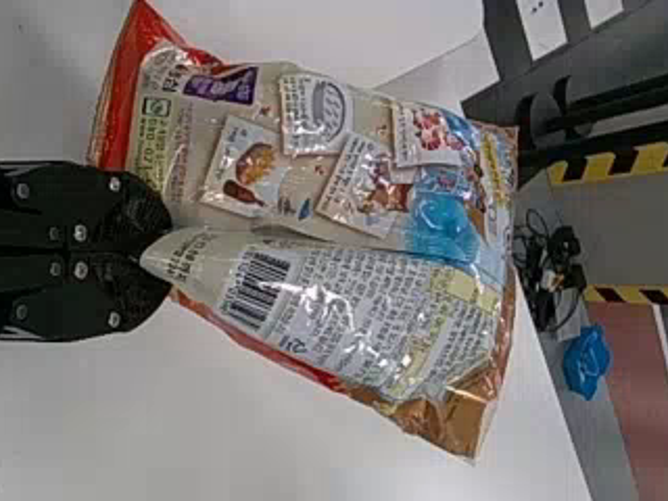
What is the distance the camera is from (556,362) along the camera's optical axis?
6.934 ft

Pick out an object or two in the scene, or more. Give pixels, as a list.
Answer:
- bag (332,188)

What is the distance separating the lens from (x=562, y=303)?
2.058 meters

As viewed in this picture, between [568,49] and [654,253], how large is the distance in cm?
111.3

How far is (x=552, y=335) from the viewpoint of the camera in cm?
204.2

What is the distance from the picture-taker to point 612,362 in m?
2.593

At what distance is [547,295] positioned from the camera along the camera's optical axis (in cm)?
199.1

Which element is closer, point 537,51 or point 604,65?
point 537,51

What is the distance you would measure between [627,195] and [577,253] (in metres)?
0.330

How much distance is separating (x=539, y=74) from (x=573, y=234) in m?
0.764

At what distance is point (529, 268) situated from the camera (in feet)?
6.456

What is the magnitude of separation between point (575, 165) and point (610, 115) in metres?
0.247

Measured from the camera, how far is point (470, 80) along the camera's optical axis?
177.5cm

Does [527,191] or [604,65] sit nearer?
[527,191]

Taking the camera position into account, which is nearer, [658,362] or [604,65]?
[604,65]

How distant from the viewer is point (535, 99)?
79.77 inches

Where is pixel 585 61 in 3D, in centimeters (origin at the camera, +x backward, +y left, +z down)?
(-247.4, -134.2, -101.3)

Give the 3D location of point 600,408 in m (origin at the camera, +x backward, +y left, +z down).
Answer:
(-2.432, -1.389, 0.826)
